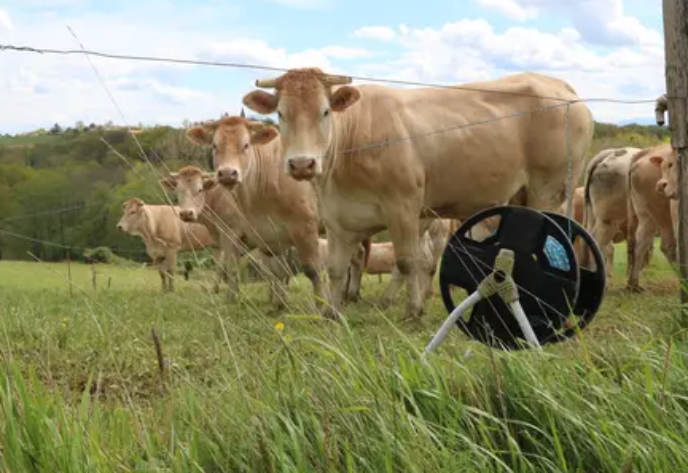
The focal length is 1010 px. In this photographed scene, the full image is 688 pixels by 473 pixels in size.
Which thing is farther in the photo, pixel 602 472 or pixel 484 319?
pixel 484 319

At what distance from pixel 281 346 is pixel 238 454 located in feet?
2.40

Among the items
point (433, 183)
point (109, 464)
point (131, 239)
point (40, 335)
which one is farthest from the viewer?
point (131, 239)

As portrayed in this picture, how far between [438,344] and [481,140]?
5356mm

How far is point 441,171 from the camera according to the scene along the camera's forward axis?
9.96 meters

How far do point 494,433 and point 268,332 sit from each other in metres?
1.12

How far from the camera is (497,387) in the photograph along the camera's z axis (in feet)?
13.4

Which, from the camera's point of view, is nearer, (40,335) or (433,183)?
(40,335)

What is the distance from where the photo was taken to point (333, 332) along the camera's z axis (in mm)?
4429

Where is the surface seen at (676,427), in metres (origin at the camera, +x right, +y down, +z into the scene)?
(1.27, 0.73, 4.01)

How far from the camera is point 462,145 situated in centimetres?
1003

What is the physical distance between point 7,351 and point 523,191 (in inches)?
332

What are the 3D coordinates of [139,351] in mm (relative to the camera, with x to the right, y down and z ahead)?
(-1444, 810, 7066)

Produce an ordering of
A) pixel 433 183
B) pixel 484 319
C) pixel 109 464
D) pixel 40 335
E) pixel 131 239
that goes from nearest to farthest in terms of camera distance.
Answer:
pixel 109 464 < pixel 484 319 < pixel 40 335 < pixel 433 183 < pixel 131 239

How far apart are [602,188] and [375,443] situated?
1161 cm

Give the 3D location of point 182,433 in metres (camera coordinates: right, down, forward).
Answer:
(-0.58, 0.71, 3.61)

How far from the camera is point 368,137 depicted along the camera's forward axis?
9.54 metres

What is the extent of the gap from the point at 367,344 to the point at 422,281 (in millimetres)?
5492

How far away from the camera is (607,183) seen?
46.9 ft

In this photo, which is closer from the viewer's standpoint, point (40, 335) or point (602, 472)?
point (602, 472)

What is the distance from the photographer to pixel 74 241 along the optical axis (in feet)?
87.5

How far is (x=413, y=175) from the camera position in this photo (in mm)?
9550

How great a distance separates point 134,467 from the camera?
3381mm
